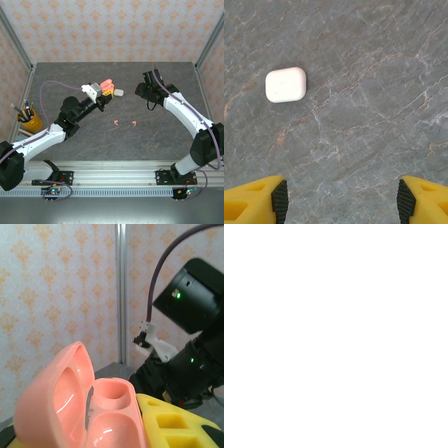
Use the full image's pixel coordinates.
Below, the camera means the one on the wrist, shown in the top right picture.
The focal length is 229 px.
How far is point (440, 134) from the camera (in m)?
0.243
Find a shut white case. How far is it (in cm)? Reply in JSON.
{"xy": [286, 84], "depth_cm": 29.6}
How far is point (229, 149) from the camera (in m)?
0.343
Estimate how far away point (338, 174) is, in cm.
27.7
